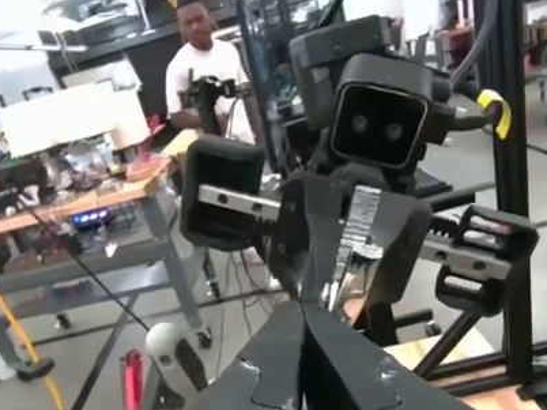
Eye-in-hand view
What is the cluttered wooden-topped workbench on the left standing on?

The grey floor

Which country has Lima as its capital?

Lima is the capital of Peru.

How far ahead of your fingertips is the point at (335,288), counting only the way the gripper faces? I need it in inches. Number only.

2.9

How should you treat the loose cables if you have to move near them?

Move slowly and keep clear of the cables so that you don't snag or pull them.

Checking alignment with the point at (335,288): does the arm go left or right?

right

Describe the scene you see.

You are in a workshop or lab, with black robotic hardware filling much of the view close to you. A person in a white T-shirt stands in the background, and a cluttered workbench is on the left. The floor is grey, and cables run across parts of the scene.

